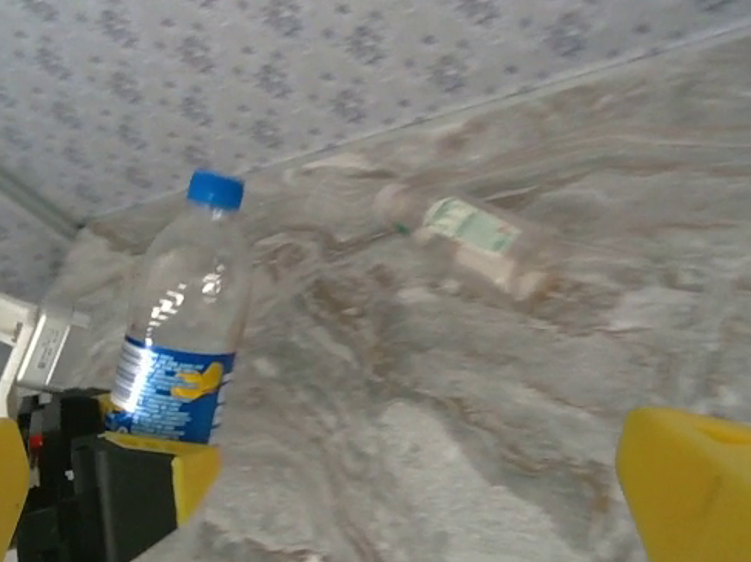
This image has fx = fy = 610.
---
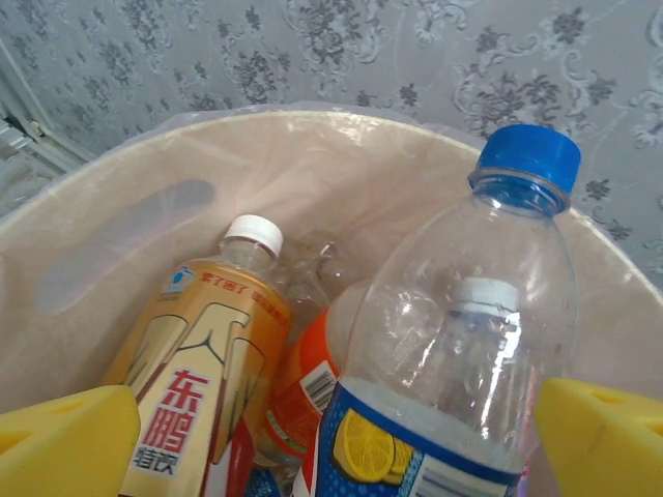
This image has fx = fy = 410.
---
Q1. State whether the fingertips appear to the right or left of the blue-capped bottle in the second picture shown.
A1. left

